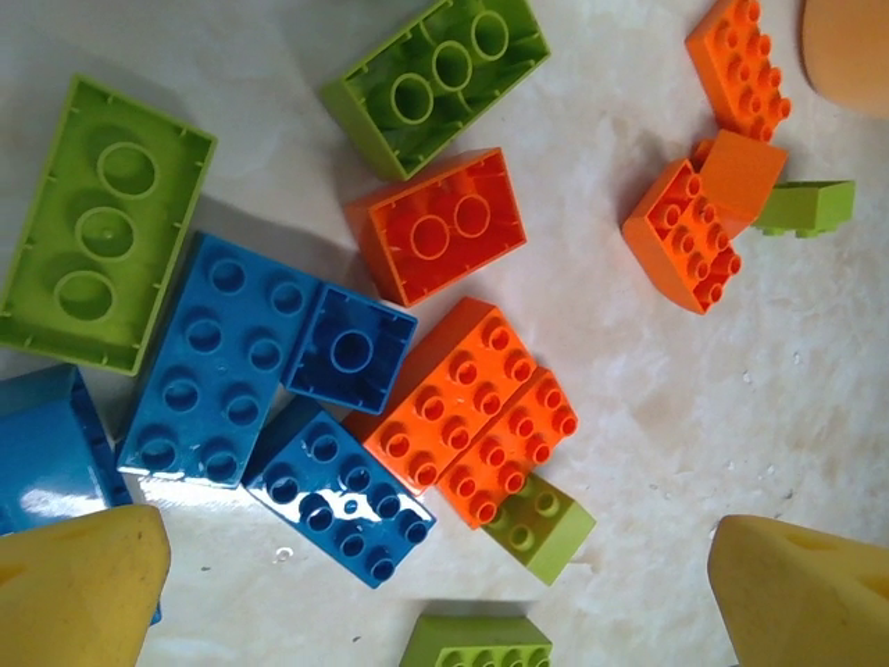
(1) Putting the orange brick seen at <517, 441> into the spot the lime green lego seen at <125, 170> currently occupies means moving it which way in the image, left or right?
Solution: left
(2) Making a collage where they overlap and the real depth order is kept, which of the orange brick seen at <517, 441> or the lime green lego seen at <125, 170> goes in front?
Solution: the lime green lego
(3) If the orange brick seen at <517, 441> were turned to face the lime green lego seen at <125, 170>, would it be facing to the left or right in the photo?
Solution: left
(4) With image rows numbered from the top starting at zero, is the row number of the orange brick seen at <517, 441> larger than that of the lime green lego seen at <125, 170>?
Solution: yes
